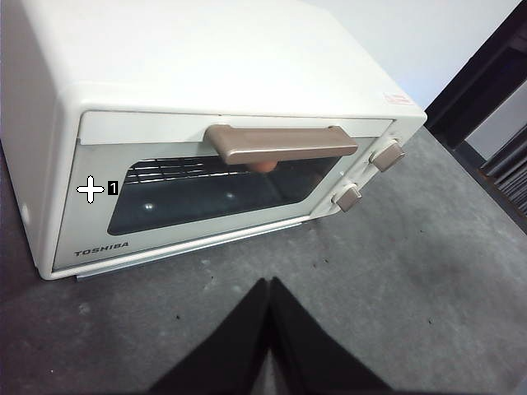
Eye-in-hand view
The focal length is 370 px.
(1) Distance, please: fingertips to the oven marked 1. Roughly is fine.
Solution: 16 cm
